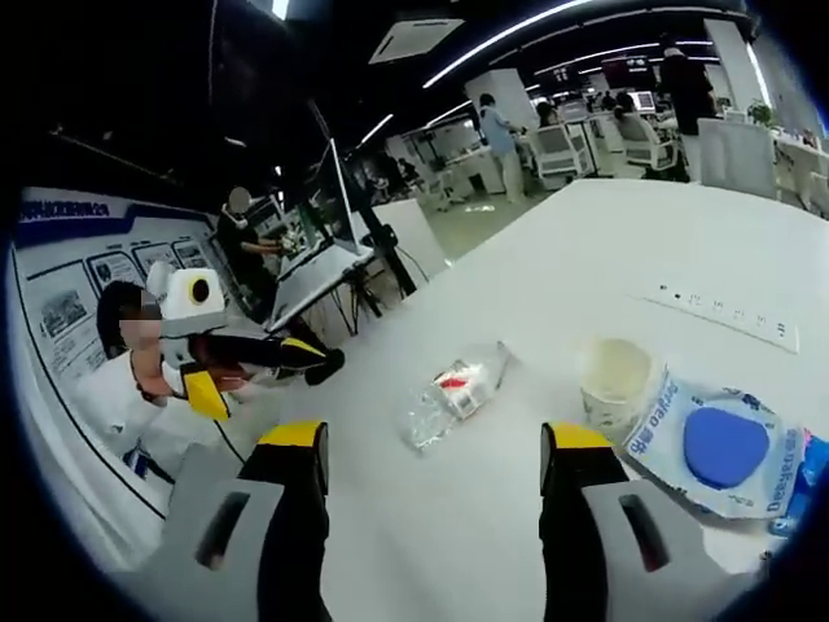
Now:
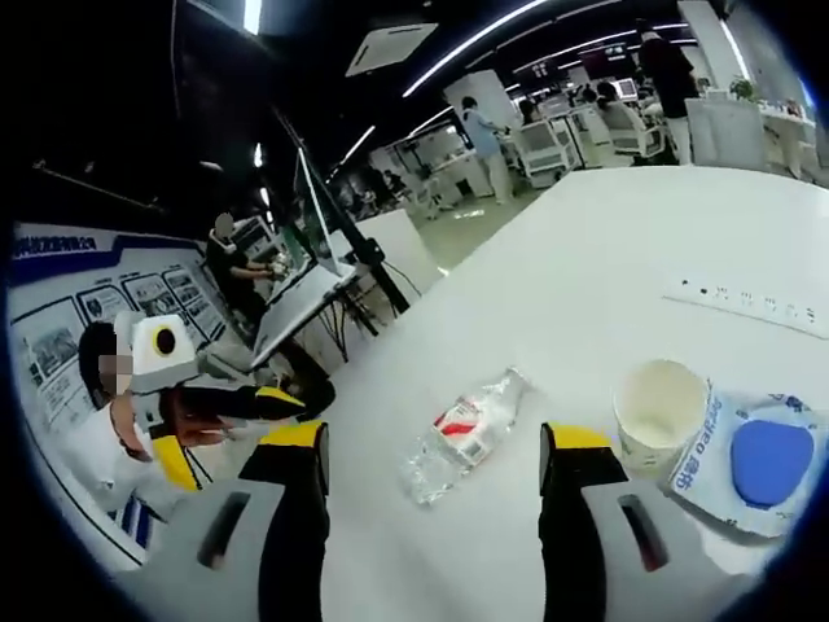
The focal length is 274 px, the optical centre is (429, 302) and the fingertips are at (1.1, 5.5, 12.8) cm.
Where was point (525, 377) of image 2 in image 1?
[511, 349]
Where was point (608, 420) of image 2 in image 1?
[576, 387]
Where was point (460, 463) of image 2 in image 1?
[452, 414]
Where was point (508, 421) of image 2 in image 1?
[495, 383]
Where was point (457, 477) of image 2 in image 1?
[449, 426]
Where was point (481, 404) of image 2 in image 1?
[473, 366]
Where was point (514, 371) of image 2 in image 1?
[503, 343]
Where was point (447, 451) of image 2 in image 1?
[442, 403]
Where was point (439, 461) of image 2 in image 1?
[435, 411]
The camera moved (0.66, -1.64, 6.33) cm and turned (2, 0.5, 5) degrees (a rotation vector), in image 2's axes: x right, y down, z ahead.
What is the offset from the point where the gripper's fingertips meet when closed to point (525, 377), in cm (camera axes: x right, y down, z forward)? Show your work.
In image 1: (511, 349)
Lens distortion: too large to triangulate
Depth by eye ~ 29.6 cm
Right of the camera ~ 11.2 cm
Down from the camera ~ 8.7 cm
Offset = (right, down, depth) - fingertips = (11.2, 8.7, 29.6) - (1.1, 5.5, 12.8) = (10.1, 3.2, 16.8) cm
Between the fingers? no
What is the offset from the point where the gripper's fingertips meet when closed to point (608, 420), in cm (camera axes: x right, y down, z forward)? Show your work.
In image 1: (576, 387)
Lens distortion: too large to triangulate
Depth by eye ~ 19.7 cm
Right of the camera ~ 16.7 cm
Down from the camera ~ 11.0 cm
Offset = (right, down, depth) - fingertips = (16.7, 11.0, 19.7) - (1.1, 5.5, 12.8) = (15.6, 5.5, 6.9) cm
Between the fingers? no
